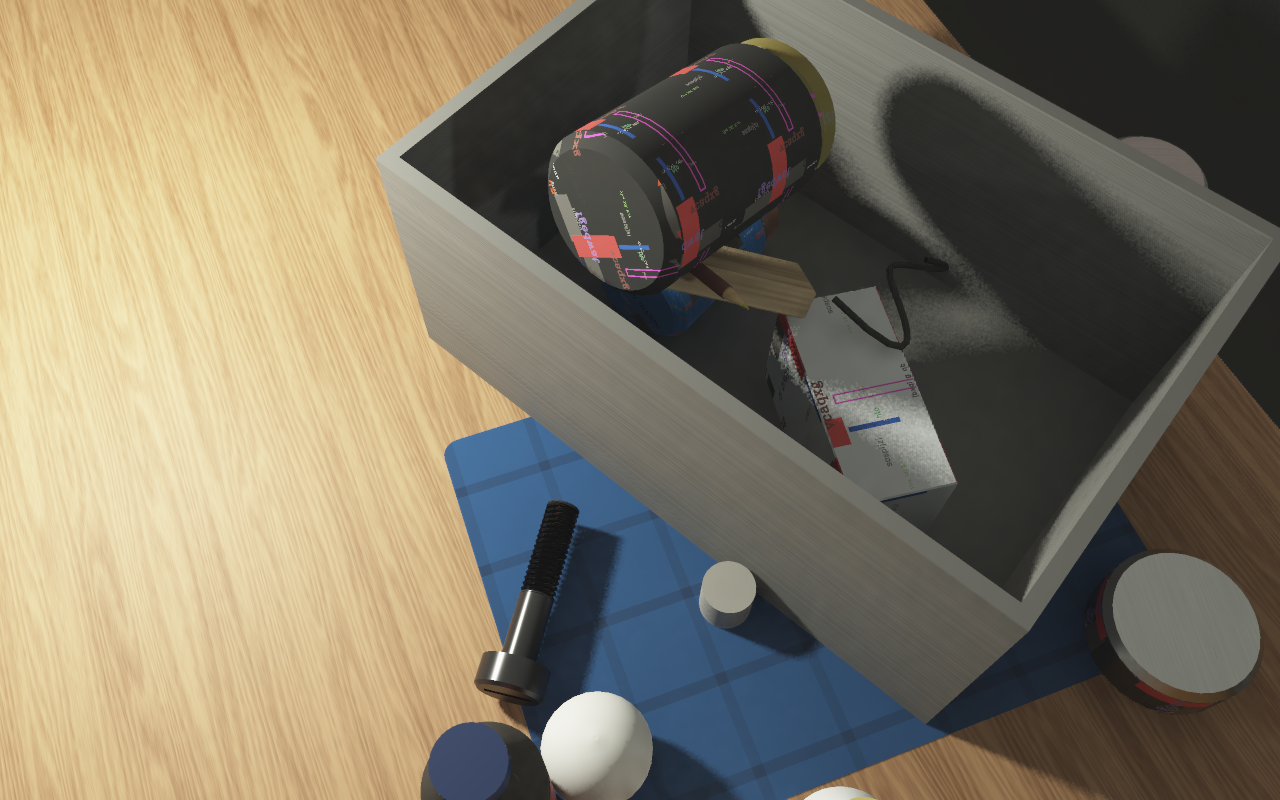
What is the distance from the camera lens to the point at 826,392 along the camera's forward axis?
58.4cm

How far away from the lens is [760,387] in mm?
676

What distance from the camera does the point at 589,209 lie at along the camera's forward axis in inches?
20.25

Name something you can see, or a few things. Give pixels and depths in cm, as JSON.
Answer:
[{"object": "bolt", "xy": [530, 616], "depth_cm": 57.6}]

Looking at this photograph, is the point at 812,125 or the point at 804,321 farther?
the point at 804,321

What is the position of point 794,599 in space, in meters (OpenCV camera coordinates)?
(0.084, 0.108, 0.581)

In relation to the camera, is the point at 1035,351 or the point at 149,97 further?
the point at 149,97

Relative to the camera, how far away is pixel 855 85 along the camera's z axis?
0.646 meters

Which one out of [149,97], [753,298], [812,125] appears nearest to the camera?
[812,125]

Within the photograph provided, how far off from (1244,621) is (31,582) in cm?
67.1

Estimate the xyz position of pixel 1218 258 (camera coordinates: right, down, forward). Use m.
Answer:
(0.301, -0.074, 0.558)

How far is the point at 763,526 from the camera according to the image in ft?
1.771

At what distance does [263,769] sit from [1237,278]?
0.570 meters

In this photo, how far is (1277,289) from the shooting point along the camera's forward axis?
1006mm

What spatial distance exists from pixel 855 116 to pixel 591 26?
0.172 m

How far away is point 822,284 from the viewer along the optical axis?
2.347 ft

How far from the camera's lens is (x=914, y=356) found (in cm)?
68.9

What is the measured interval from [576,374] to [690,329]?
14.9 centimetres
